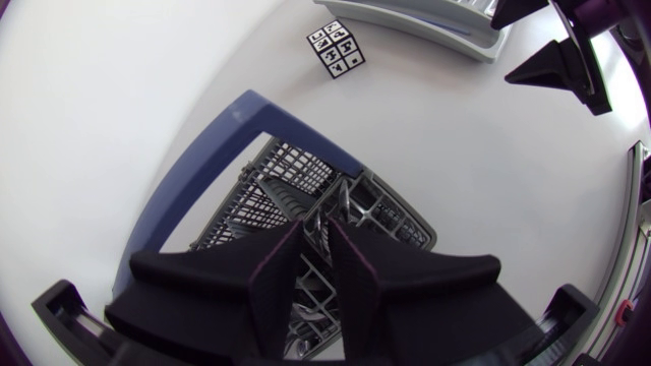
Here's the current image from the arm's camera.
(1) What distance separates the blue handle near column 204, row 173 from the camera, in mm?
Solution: 74 mm
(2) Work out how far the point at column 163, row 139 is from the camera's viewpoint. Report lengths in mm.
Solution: 549 mm
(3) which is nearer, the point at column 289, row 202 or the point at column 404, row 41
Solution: the point at column 289, row 202
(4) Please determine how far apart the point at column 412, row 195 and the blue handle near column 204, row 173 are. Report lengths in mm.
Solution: 218 mm
